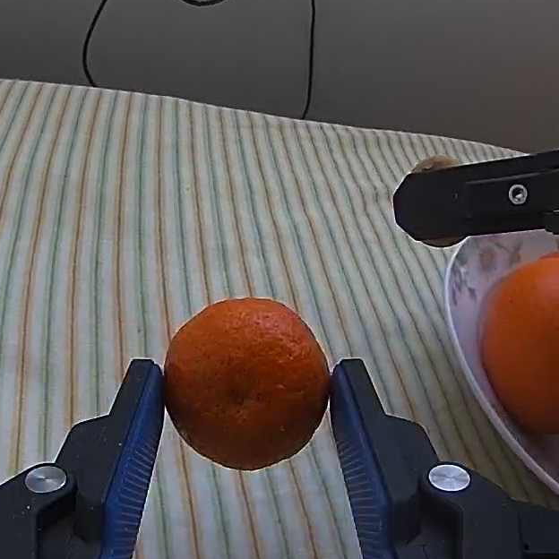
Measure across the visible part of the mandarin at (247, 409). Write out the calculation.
Real span: about 3.9 cm
Endpoints: (245, 298), (249, 470)
Apparent span = sqrt((249 - 245)^2 + (470 - 298)^2) = 172 px
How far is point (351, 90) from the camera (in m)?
0.56
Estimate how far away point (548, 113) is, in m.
0.60
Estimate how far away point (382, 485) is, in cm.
7.5
